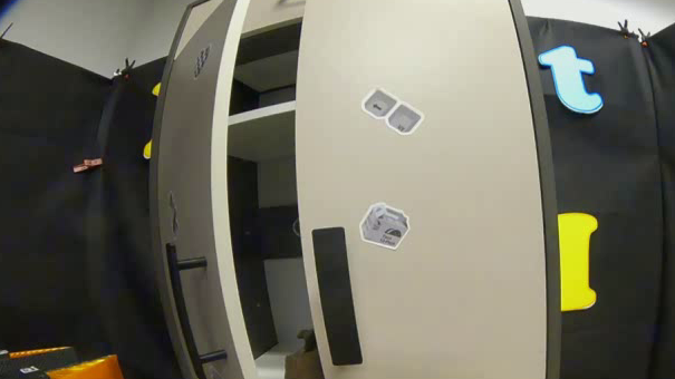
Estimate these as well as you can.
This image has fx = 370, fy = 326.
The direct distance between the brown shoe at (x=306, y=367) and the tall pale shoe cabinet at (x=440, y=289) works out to 0.231 metres.
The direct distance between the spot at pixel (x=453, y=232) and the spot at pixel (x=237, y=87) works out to 0.535 metres.
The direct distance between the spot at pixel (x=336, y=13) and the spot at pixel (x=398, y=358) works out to 0.474 metres.
